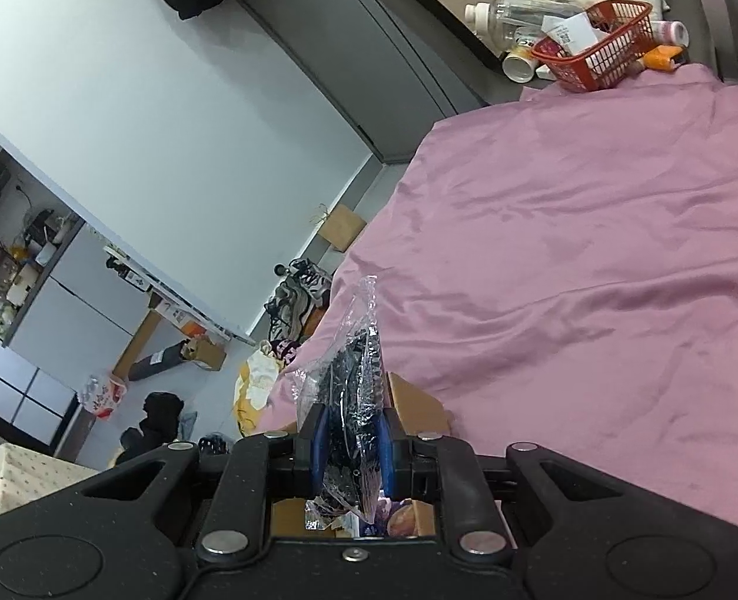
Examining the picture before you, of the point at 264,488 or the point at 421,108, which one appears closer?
the point at 264,488

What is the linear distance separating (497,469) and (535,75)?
804 millimetres

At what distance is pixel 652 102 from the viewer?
422mm

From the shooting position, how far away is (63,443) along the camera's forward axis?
2360 mm

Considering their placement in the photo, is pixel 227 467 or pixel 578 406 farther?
pixel 578 406

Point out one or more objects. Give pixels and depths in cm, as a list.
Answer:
- box (416, 408): 34.0 cm

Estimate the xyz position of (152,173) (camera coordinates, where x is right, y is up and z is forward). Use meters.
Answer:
(-0.667, 0.397, 1.208)

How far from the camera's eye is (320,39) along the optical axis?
4.294ft

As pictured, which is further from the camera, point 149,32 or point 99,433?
point 99,433

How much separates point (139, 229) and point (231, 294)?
1.276ft

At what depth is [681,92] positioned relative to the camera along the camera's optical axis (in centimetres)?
39.7

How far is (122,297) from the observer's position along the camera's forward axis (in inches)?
87.20

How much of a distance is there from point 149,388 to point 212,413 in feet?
2.249

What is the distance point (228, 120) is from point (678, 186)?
135.3 centimetres

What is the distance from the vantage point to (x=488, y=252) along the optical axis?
476 mm

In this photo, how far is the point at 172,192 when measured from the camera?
125.8cm

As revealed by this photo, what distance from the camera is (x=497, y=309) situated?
424mm

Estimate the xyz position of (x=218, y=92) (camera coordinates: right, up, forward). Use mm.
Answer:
(-499, 701, 1298)
